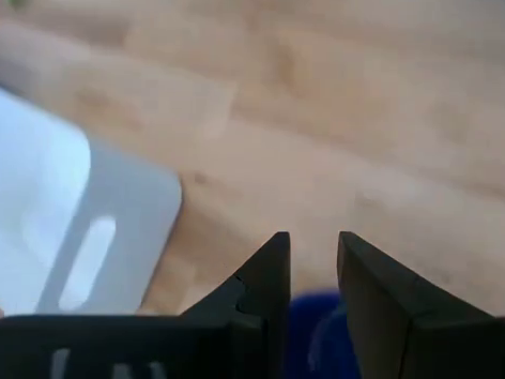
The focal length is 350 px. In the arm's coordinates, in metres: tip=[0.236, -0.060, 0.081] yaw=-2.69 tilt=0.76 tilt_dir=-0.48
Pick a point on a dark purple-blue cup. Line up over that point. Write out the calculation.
Dark purple-blue cup: pixel (317, 326)
Going straight down, the gripper lands at: (381, 255)
Offset right in the image ≈ -0.039 m
Offset up in the image ≈ -0.039 m
Image right, in the arm's axes = (cos(yaw), sin(yaw)) = (cos(-2.69), sin(-2.69)) = (-0.900, -0.436)
Image up, in the arm's axes = (-sin(yaw), cos(yaw)) = (0.436, -0.900)
Move = offset right × image right + offset up × image up = -0.039 × (-0.900, -0.436) + (-0.039) × (0.436, -0.900) = (0.018, 0.052) m
Goal = tip + move = (0.236, -0.060) + (0.018, 0.052) = (0.254, -0.008) m
Length of the move = √(0.018² + 0.052²) = 0.055 m
Already lined up (within 0.02 m)? 0.055 ≥ 0.02, so no
